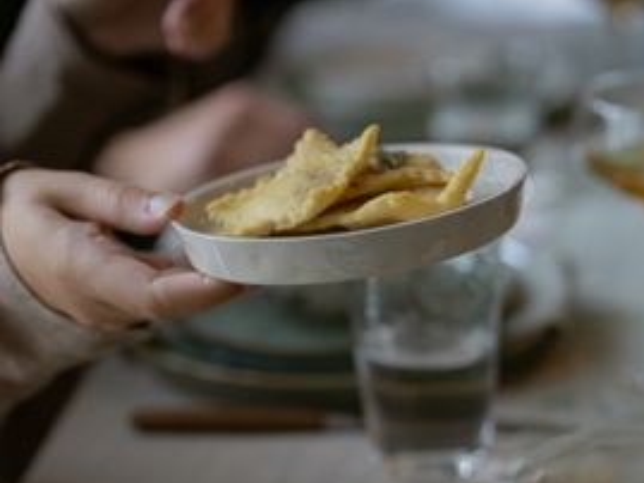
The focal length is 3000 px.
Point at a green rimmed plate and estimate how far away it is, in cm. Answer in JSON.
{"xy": [319, 338], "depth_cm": 137.0}
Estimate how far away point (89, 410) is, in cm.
135.0
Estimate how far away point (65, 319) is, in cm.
116.2
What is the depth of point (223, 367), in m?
1.347
